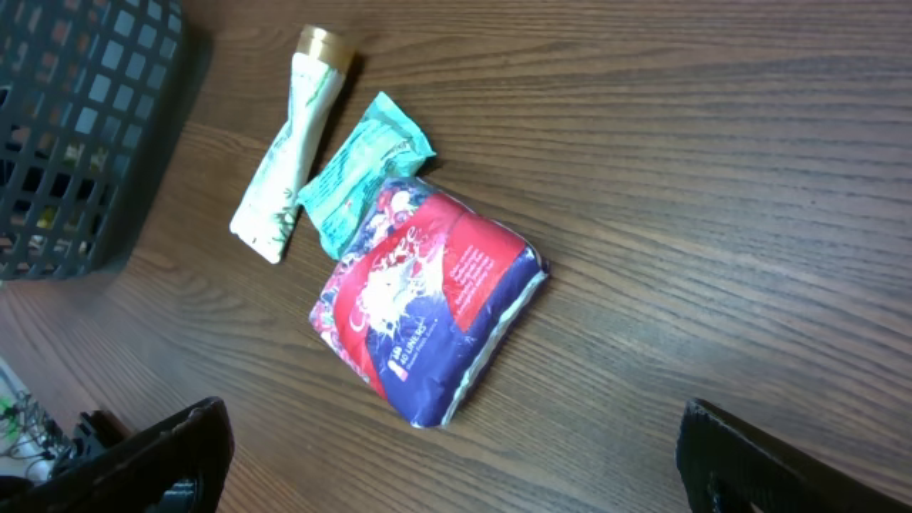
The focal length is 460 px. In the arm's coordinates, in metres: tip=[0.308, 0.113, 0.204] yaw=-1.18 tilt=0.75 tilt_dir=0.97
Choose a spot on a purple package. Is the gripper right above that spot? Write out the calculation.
Purple package: pixel (438, 277)
Where the gripper would land: (614, 368)
Gap right in the image ~ -0.093 m
Gap up in the image ~ 0.056 m
Image right, in the arm's axes = (cos(yaw), sin(yaw)) = (cos(-1.18), sin(-1.18)) = (0.381, -0.925)
Image up, in the arm's axes = (-sin(yaw), cos(yaw)) = (0.925, 0.381)
Move = gap right * image right + gap up * image up = -0.093 * (0.381, -0.925) + 0.056 * (0.925, 0.381) = (0.016, 0.107) m
New position = tip + move = (0.308, 0.113) + (0.016, 0.107) = (0.324, 0.220) m
Length of the move = sqrt(0.016**2 + 0.107**2) = 0.108 m
Lined up (within 0.02 m)? 0.108 >= 0.02, so no
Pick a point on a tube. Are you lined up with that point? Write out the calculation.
Tube: pixel (264, 218)
Where the gripper would land: (614, 368)
Gap right in the image ~ -0.300 m
Gap up in the image ~ 0.126 m
Image right, in the arm's axes = (cos(yaw), sin(yaw)) = (cos(-1.18), sin(-1.18)) = (0.381, -0.925)
Image up, in the arm's axes = (-sin(yaw), cos(yaw)) = (0.925, 0.381)
Move = gap right * image right + gap up * image up = -0.300 * (0.381, -0.925) + 0.126 * (0.925, 0.381) = (0.002, 0.326) m
New position = tip + move = (0.308, 0.113) + (0.002, 0.326) = (0.310, 0.439) m
Length of the move = sqrt(0.002**2 + 0.326**2) = 0.326 m
Lined up (within 0.02 m)? 0.326 >= 0.02, so no
